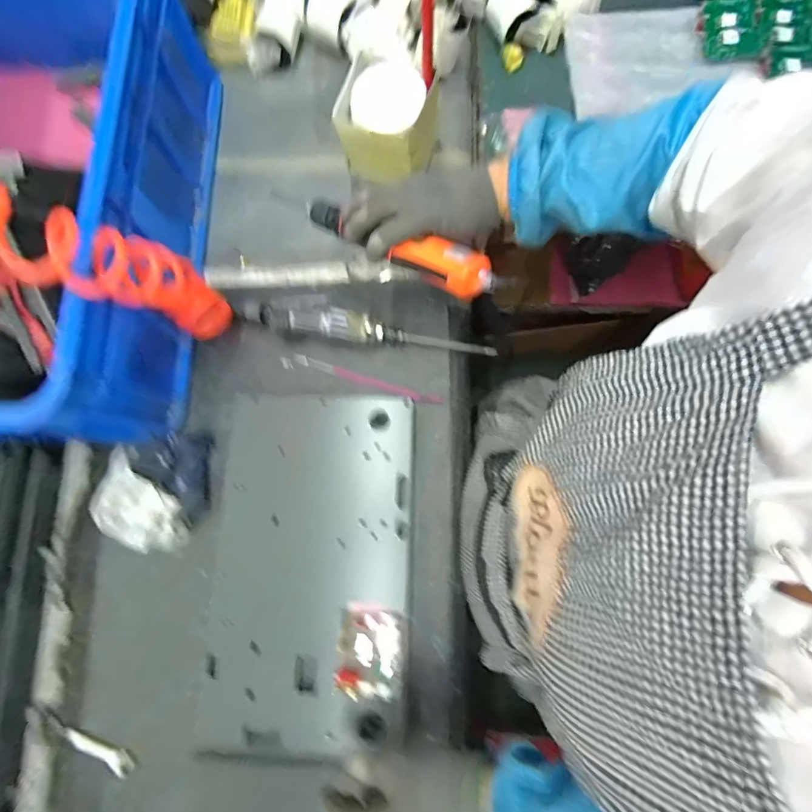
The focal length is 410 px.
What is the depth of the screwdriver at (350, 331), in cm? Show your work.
Edges: (235, 314), (494, 348)
True size parallel to the image plane ≈ 34.7 cm
Size in the image = √((494 − 235)² + (348 − 314)²) = 261 px
Depth = focal length × true size / size in the image = 410 × 34.7 / 261 = 54.5 cm
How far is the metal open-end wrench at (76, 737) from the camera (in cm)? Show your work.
Edges: (32, 705), (132, 770)
True size parallel to the image plane ≈ 14.1 cm
Size in the image = √((132 − 32)² + (770 − 705)²) = 119 px
Depth = focal length × true size / size in the image = 410 × 14.1 / 119 = 48.6 cm
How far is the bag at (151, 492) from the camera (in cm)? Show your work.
Edges: (90, 501), (210, 500)
True size parallel to the image plane ≈ 15.0 cm
Size in the image = √((210 − 90)² + (501 − 500)²) = 120 px
Depth = focal length × true size / size in the image = 410 × 15.0 / 120 = 51.2 cm
